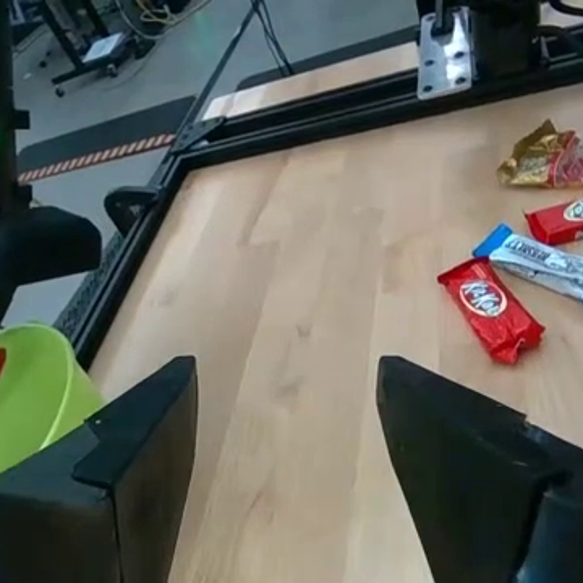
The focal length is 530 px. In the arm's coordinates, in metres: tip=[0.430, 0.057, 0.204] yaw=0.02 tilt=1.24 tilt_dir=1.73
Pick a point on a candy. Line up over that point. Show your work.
Candy: pixel (507, 331)
Where the gripper would land: below the image
Gap right in the image ≈ 0.086 m
Gap up in the image ≈ 0.157 m
Image right, in the arm's axes = (cos(yaw), sin(yaw)) = (cos(0.02), sin(0.02)) = (1.000, 0.020)
Image up, in the arm's axes = (-sin(yaw), cos(yaw)) = (-0.020, 1.000)
Move = gap right × image right + gap up × image up = 0.086 × (1.000, 0.020) + 0.157 × (-0.020, 1.000) = (0.083, 0.159) m
Goal = tip + move = (0.430, 0.057) + (0.083, 0.159) = (0.513, 0.216) m
Length of the move = √(0.083² + 0.159²) = 0.179 m
Lined up already (within 0.02 m)? 0.179 ≥ 0.02, so no
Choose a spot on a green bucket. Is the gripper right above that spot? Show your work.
Green bucket: pixel (42, 399)
Where the gripper would land: below the image
Gap right in the image ≈ -0.223 m
Gap up in the image ≈ 0.165 m
Image right, in the arm's axes = (cos(yaw), sin(yaw)) = (cos(0.02), sin(0.02)) = (1.000, 0.020)
Image up, in the arm's axes = (-sin(yaw), cos(yaw)) = (-0.020, 1.000)
Move = gap right × image right + gap up × image up = -0.223 × (1.000, 0.020) + 0.165 × (-0.020, 1.000) = (-0.226, 0.161) m
Goal = tip + move = (0.430, 0.057) + (-0.226, 0.161) = (0.204, 0.218) m
Length of the move = √((-0.226)² + 0.161²) = 0.277 m
Lined up (within 0.02 m)? 0.277 ≥ 0.02, so no
